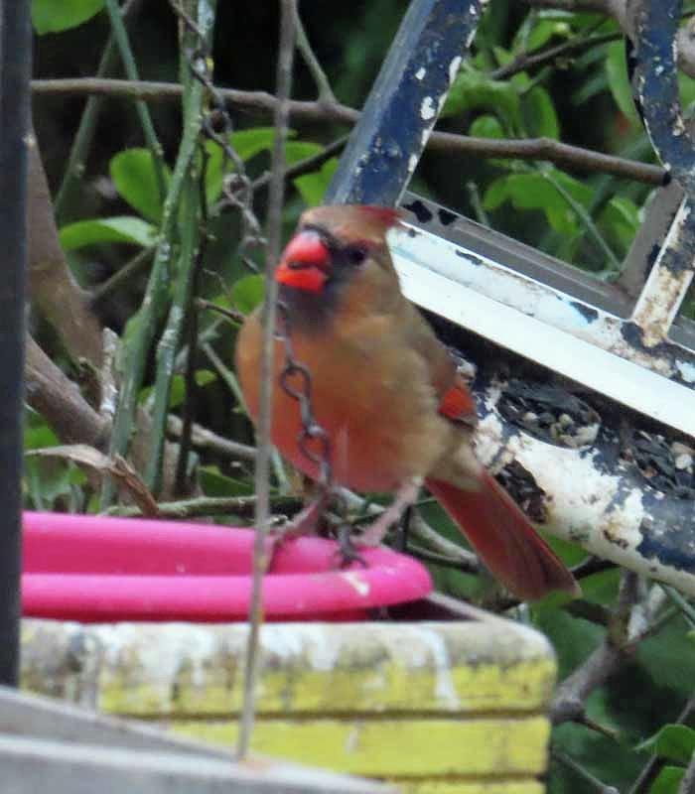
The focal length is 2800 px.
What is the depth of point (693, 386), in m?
1.611
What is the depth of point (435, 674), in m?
1.117
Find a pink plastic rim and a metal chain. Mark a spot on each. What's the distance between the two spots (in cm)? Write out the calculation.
Pink plastic rim: at (198, 575), depth ≈ 132.0 cm
Metal chain: at (303, 401), depth ≈ 122.5 cm
Difference across the image ≈ 9.7 cm
Depth difference = 132.0 − 122.5 = 9.5 cm
Total distance = √(difference across the image² + depth difference²) = √(9.7² + 9.5²) = 13.6 cm
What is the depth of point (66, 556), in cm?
132.7
